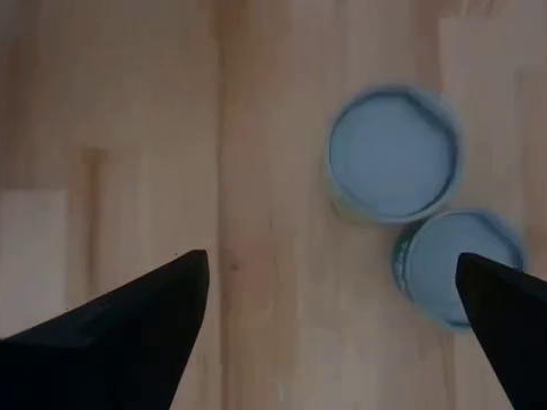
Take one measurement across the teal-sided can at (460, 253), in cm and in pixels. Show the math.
Actual size ≈ 6.4 cm
Edge pixels: (414, 302), (497, 215)
Size in pixels = √((497 − 414)² + (302 − 215)²) = 120 px
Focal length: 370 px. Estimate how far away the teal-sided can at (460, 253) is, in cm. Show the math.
Depth = focal length × actual size ÷ size in pixels = 370 × 6.4 ÷ 120 = 19.7 cm
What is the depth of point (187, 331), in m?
0.089
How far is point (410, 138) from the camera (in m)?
0.178
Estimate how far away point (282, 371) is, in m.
0.218
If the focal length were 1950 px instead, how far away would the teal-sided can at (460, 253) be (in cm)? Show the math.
Depth = focal length × actual size ÷ size in pixels = 1950 × 6.4 ÷ 120 = 104.0 cm
